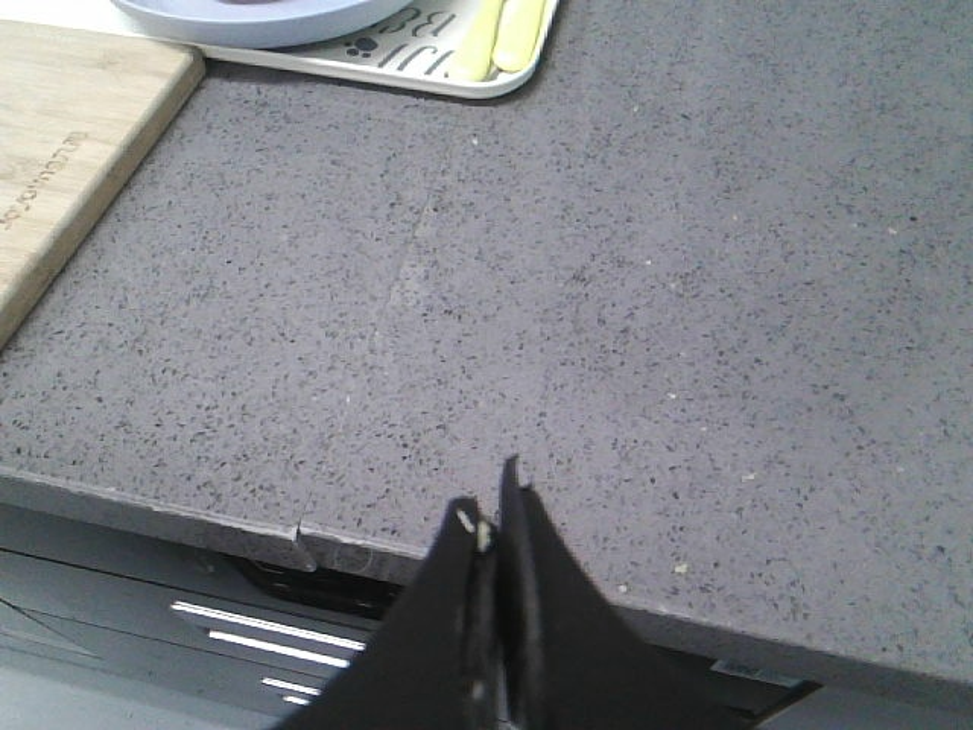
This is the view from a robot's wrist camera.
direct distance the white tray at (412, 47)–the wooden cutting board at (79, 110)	18.7 cm
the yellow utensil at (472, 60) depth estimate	43.0 cm
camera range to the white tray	44.6 cm
